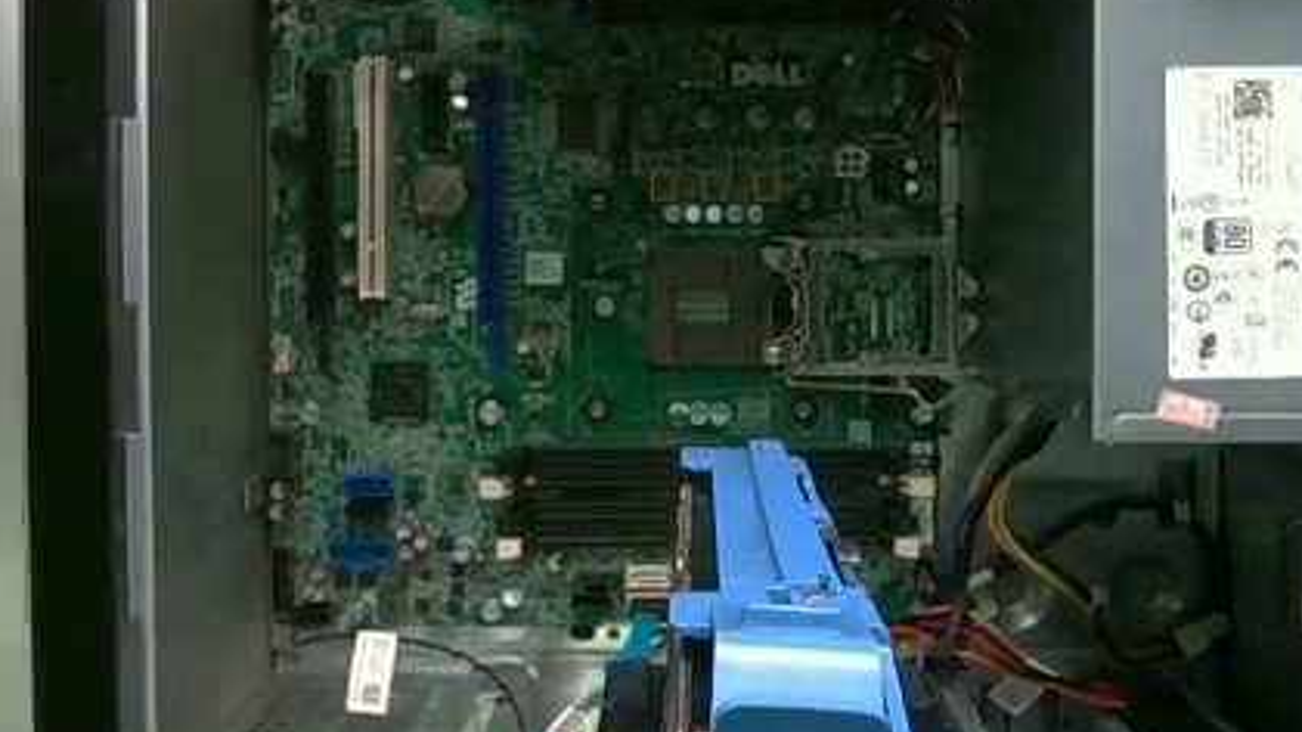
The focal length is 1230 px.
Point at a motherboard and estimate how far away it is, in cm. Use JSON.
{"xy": [590, 240], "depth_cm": 44.6}
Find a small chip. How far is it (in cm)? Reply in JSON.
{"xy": [398, 383], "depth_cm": 44.4}
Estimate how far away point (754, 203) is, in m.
0.45
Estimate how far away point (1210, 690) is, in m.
0.44
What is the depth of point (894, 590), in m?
0.45
